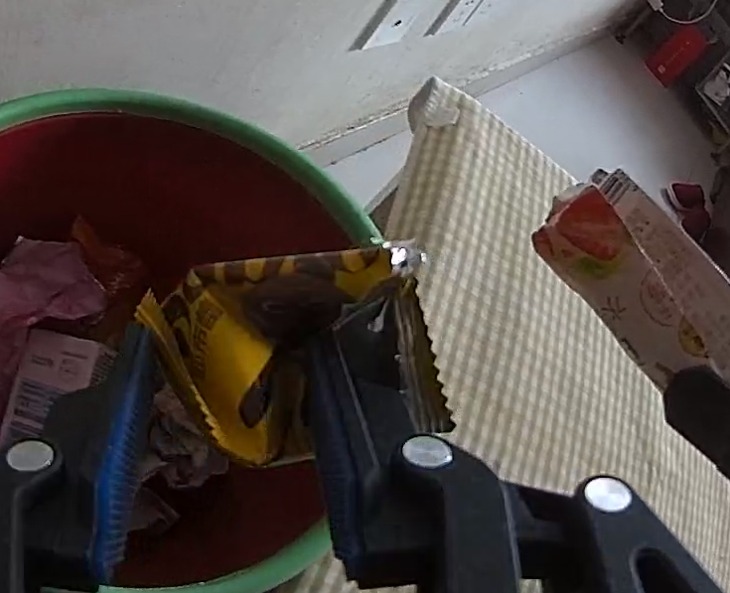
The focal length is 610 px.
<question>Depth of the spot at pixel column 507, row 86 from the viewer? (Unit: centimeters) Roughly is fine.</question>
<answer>147cm</answer>
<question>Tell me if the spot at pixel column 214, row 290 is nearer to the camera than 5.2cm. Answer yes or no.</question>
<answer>No</answer>
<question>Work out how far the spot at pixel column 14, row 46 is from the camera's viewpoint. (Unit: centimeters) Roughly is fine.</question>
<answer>31cm</answer>
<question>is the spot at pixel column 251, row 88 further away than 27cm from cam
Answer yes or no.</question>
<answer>Yes</answer>
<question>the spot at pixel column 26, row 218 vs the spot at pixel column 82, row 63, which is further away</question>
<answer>The spot at pixel column 82, row 63</answer>
